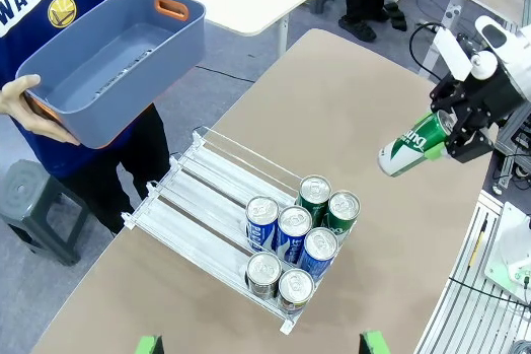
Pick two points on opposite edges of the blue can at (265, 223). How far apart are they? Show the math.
True size: about 4.3 cm
Edge pixels: (247, 223), (276, 223)
Size in the image = 276 - 247 = 29 px
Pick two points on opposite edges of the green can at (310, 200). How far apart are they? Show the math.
True size: about 4.6 cm
Edge pixels: (298, 197), (326, 204)
Size in the image = sqrt((326 - 298)^2 + (204 - 197)^2) = 29 px
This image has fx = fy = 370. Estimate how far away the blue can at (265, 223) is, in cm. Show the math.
Depth = focal length * true size / size in the image = 370 * 4.3 / 29 = 54.9 cm
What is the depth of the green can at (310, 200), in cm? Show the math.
Depth = focal length * true size / size in the image = 370 * 4.6 / 29 = 58.7 cm
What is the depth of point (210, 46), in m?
2.188
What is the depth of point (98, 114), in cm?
45.0
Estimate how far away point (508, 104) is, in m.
0.371
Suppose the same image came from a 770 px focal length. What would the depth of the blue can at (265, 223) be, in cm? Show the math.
Depth = focal length * true size / size in the image = 770 * 4.3 / 29 = 114.2 cm
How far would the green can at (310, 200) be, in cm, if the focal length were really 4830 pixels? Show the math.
Depth = focal length * true size / size in the image = 4830 * 4.6 / 29 = 766.1 cm
